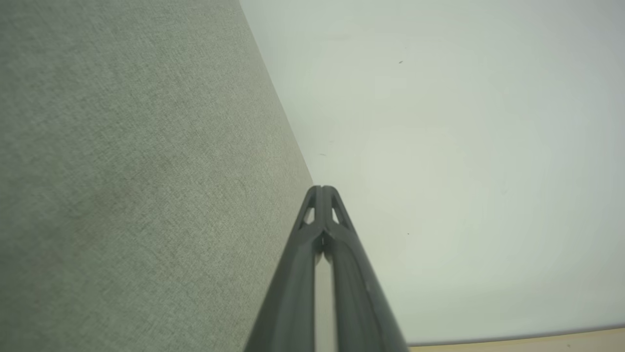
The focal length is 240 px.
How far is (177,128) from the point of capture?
181 millimetres

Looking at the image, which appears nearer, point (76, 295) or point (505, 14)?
point (76, 295)

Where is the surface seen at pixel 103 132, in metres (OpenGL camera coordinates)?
(-0.120, 0.030, -0.131)

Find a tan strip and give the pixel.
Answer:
(537,340)

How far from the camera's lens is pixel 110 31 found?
14.4 centimetres

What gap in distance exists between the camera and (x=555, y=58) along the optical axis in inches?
15.79

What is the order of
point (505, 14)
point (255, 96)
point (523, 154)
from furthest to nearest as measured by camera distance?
point (523, 154) > point (505, 14) > point (255, 96)

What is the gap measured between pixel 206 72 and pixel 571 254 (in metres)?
0.928

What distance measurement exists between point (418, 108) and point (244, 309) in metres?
0.479

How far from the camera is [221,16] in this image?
287 mm

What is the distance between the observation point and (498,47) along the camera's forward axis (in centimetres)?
41.5

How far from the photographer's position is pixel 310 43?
0.480 meters

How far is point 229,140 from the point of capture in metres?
0.240

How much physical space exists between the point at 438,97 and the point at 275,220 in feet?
1.358

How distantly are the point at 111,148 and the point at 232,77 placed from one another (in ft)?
0.590

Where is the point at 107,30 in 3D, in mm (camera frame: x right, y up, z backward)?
(-131, 99, -142)

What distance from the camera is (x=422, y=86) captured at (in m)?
0.470

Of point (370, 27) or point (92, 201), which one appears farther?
point (370, 27)
